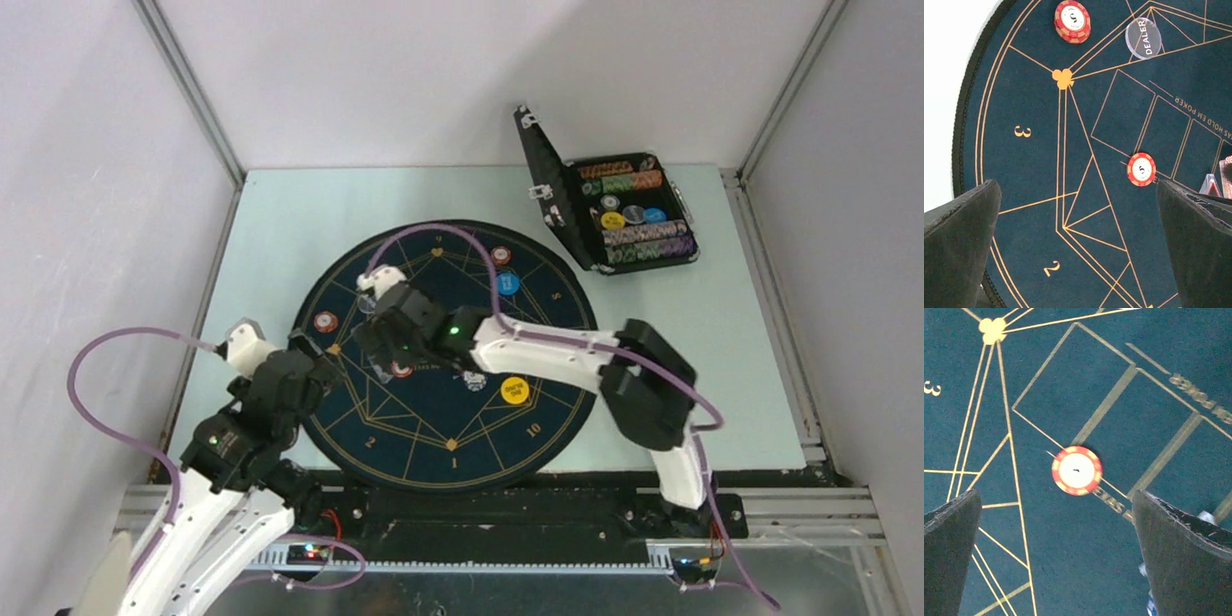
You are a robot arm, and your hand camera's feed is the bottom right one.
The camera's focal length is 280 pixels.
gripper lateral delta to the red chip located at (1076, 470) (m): 0.017 right
